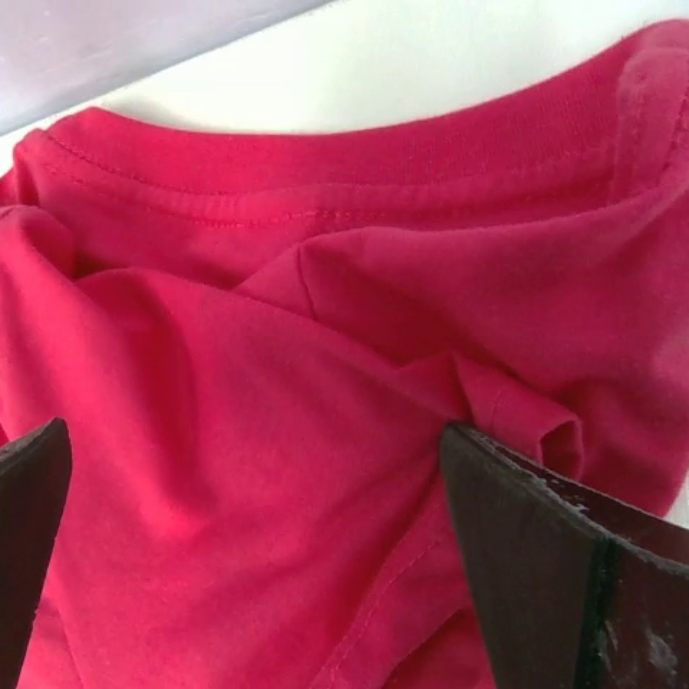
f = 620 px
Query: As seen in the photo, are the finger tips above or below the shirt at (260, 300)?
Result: below
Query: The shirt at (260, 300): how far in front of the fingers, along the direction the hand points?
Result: about 0.032 m
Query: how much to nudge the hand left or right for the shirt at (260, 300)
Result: right: 0.001 m
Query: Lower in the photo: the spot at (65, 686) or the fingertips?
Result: the spot at (65, 686)
